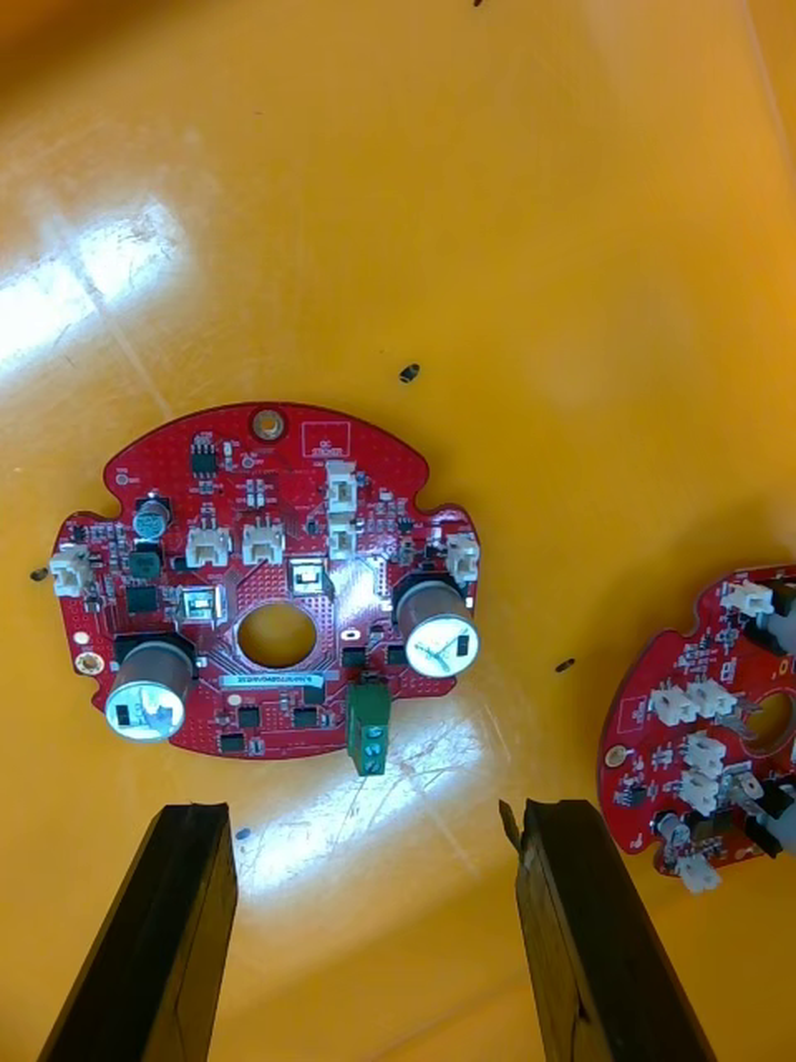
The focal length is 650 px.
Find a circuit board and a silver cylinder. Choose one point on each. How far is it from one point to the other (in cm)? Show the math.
Circuit board: pixel (335, 521), depth ≈ 13.7 cm
Silver cylinder: pixel (150, 691), depth ≈ 13.3 cm
Difference across the image ≈ 5.1 cm
Depth difference = 13.7 − 13.3 = 0.4 cm
Total distance = √(difference across the image² + depth difference²) = √(5.1² + 0.4²) = 5.1 cm
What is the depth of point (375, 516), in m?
0.14
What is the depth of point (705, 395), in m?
0.16
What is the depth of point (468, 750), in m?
0.17
